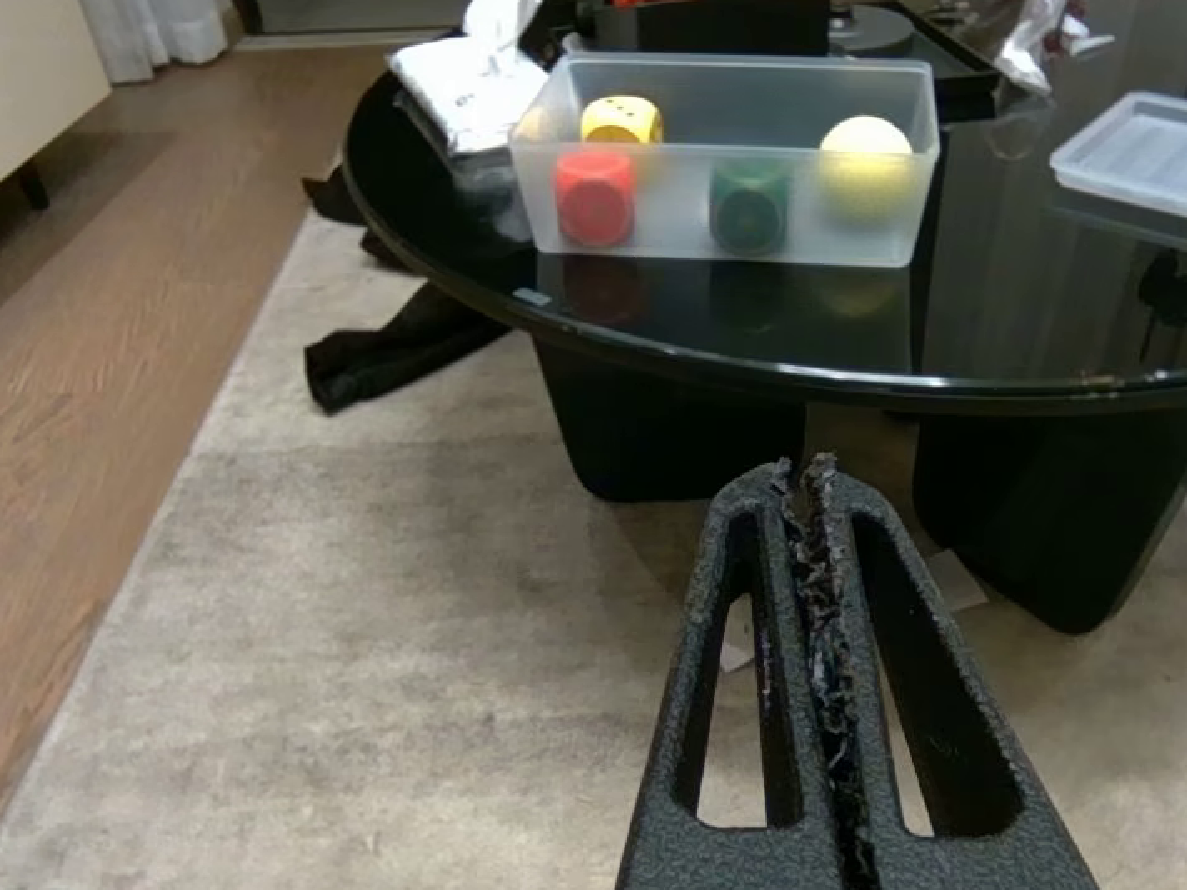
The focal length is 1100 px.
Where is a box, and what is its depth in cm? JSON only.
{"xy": [724, 194], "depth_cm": 65.7}
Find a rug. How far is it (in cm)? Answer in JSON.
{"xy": [294, 877], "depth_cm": 82.9}
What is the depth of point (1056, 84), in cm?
92.4
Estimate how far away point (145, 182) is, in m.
1.86
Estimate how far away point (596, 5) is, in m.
0.90
